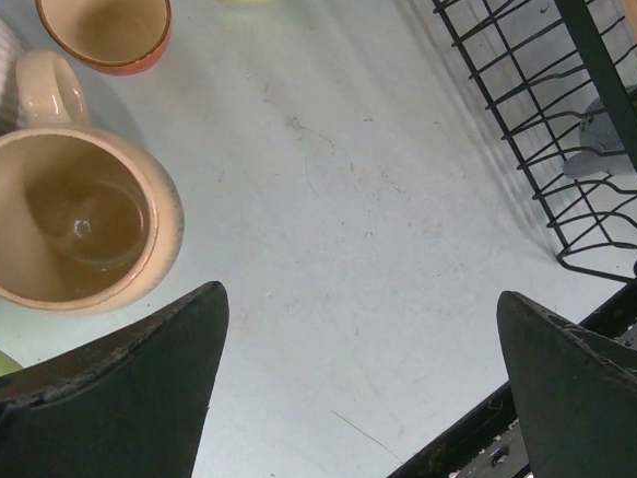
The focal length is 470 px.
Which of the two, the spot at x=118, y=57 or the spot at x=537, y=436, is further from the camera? spot at x=118, y=57
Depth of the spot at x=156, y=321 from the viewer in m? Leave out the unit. 0.114
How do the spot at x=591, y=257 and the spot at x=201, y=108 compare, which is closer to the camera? spot at x=201, y=108
